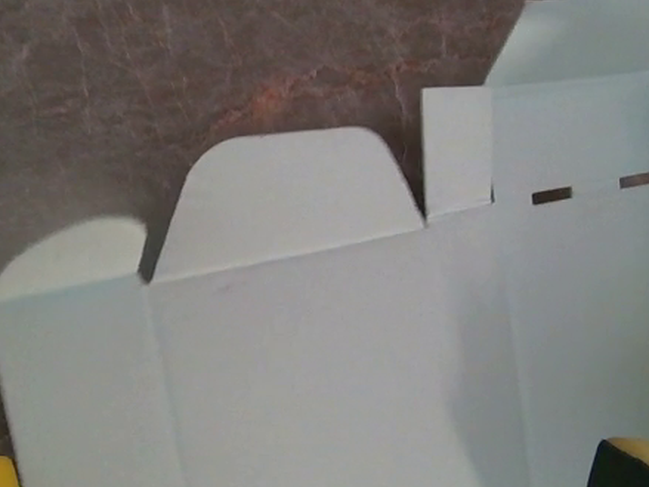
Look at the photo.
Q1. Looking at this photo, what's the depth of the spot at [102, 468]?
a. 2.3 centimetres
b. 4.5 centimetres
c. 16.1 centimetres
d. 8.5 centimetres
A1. c. 16.1 centimetres

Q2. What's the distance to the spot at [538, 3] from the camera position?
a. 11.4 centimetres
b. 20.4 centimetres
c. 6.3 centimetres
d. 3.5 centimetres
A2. b. 20.4 centimetres

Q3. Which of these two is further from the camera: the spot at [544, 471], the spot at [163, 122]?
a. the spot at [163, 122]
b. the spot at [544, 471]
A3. b. the spot at [544, 471]

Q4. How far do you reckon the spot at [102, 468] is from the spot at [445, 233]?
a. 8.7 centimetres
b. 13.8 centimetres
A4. b. 13.8 centimetres

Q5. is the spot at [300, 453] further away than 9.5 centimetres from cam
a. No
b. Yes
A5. b. Yes

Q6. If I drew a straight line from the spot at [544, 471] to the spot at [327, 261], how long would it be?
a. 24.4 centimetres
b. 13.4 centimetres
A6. b. 13.4 centimetres

